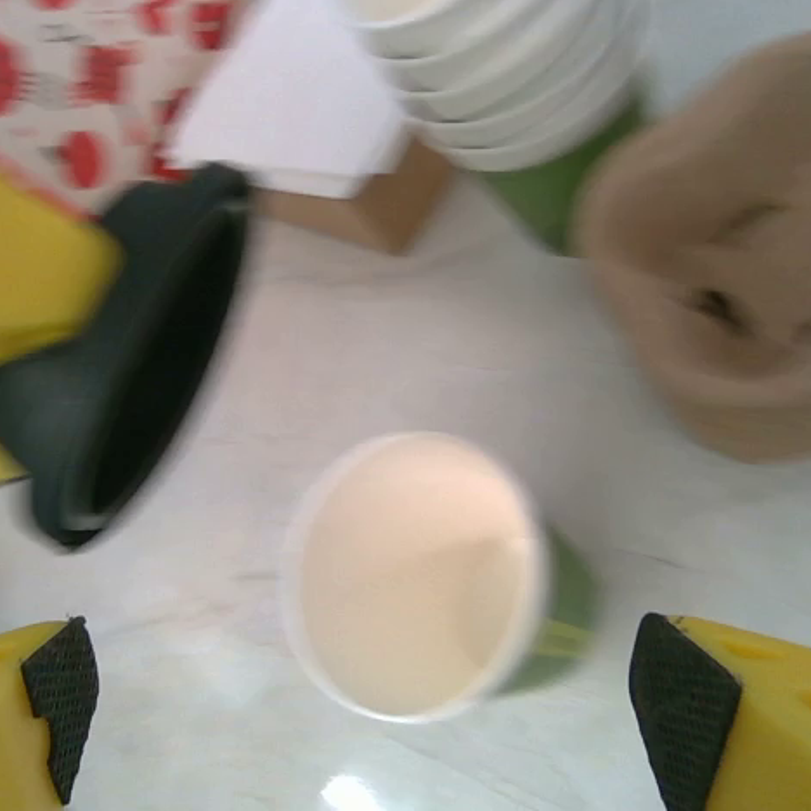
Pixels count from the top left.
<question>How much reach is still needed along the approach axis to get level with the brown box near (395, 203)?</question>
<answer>32.3 centimetres</answer>
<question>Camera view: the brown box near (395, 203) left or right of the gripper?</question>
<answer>right</answer>
